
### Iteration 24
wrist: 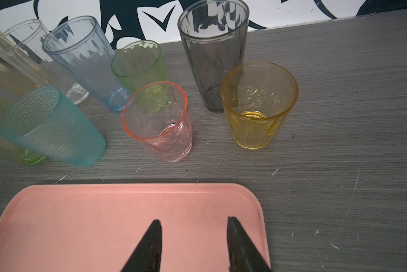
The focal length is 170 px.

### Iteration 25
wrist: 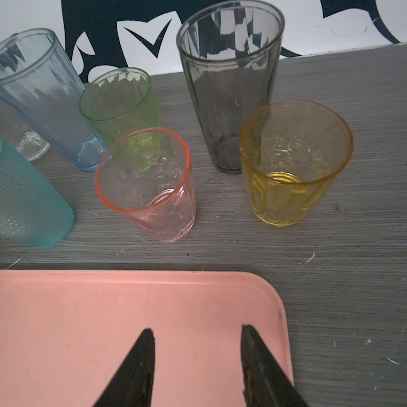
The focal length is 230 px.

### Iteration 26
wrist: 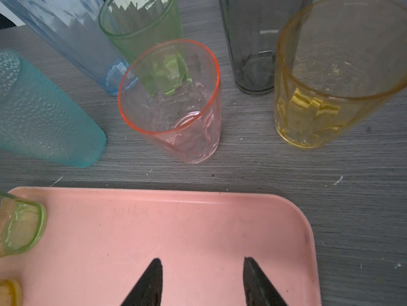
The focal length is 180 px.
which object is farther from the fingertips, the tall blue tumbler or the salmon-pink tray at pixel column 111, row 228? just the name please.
the tall blue tumbler
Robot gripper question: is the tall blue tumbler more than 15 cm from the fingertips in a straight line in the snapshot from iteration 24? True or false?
true
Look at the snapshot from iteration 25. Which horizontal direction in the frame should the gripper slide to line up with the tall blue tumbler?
left
